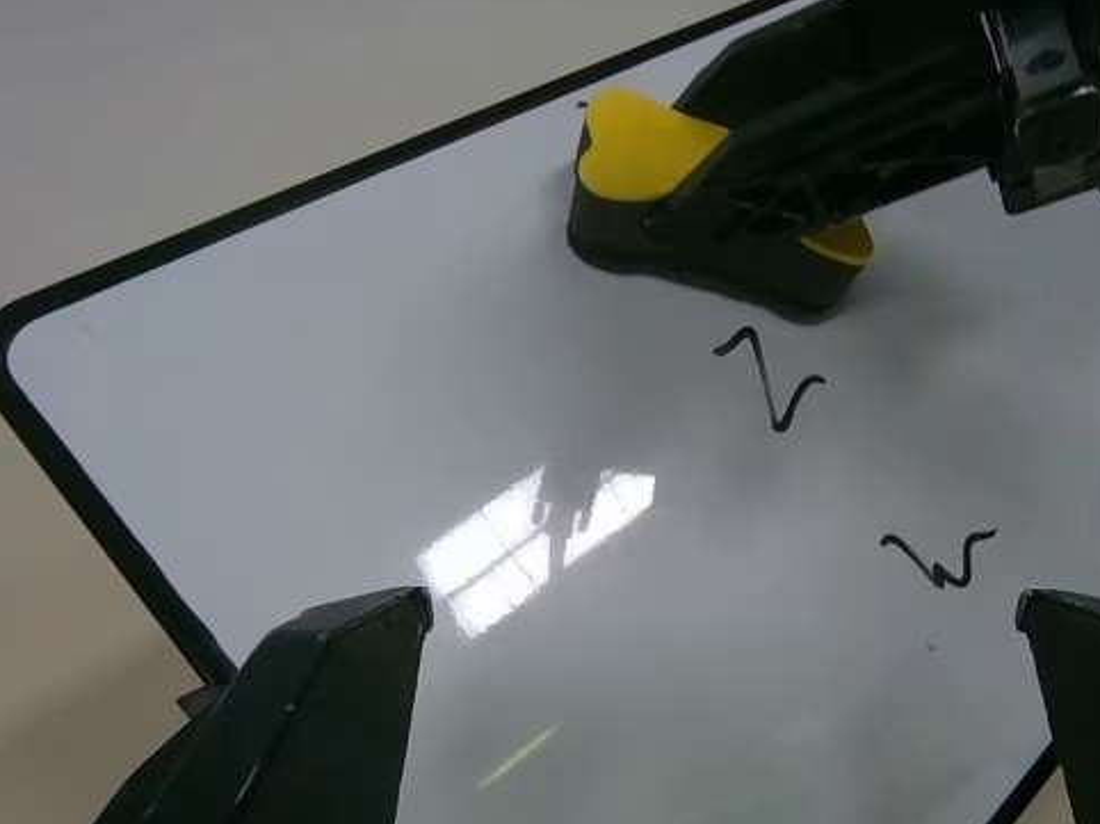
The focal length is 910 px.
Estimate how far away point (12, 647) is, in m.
0.215
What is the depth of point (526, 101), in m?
0.206
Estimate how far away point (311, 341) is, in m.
0.166
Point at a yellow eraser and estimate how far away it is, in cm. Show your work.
Position in the image: (660, 172)
Edge pixels: (623, 202), (663, 105)
Size in the image = sqrt((663 - 623)^2 + (202 - 105)^2) = 105 px
True size ≈ 2.3 cm
Distance = focal length * true size / size in the image = 910 * 2.3 / 105 = 19.9 cm
